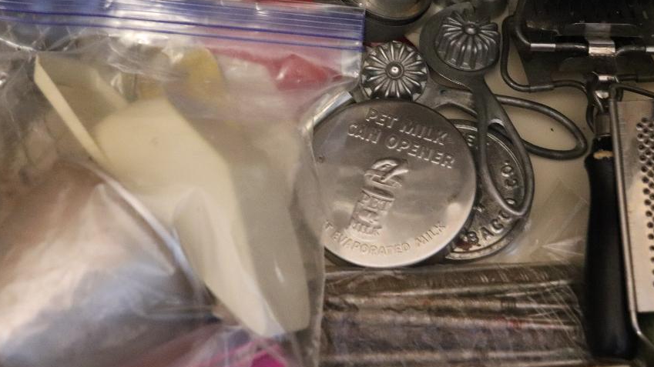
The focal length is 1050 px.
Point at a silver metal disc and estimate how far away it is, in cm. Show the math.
Pixel: (392, 183)
Edges: (378, 101), (407, 263)
Size in pixels = sqrt((407 - 378)**2 + (263 - 101)**2) = 165 px
Real size ~ 7.7 cm
Depth = focal length * real size / size in pixels = 1050 * 7.7 / 165 = 49.0 cm
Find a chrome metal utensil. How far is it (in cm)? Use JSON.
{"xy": [595, 60], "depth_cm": 49.9}
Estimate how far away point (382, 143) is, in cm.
49.6
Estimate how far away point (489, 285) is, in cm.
46.9
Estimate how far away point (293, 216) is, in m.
0.452
